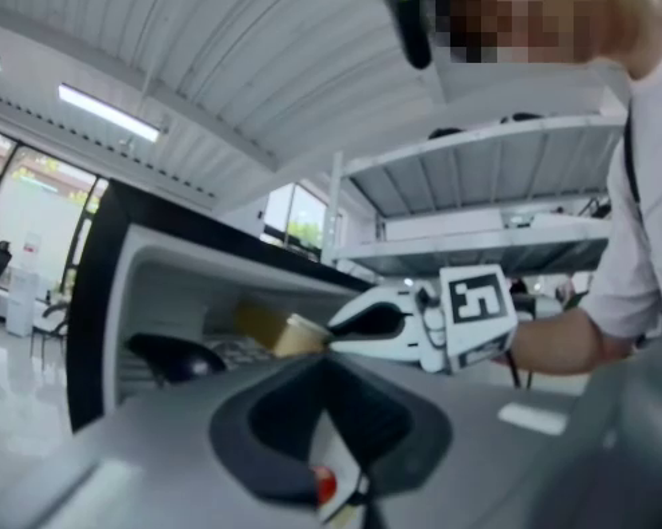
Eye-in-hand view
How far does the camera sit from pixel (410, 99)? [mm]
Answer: I'd estimate 1379 mm.
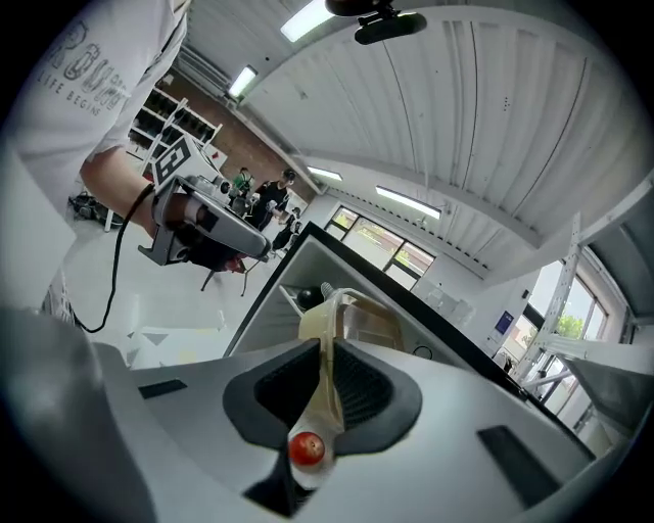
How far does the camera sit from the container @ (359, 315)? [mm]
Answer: I'd estimate 139 mm.
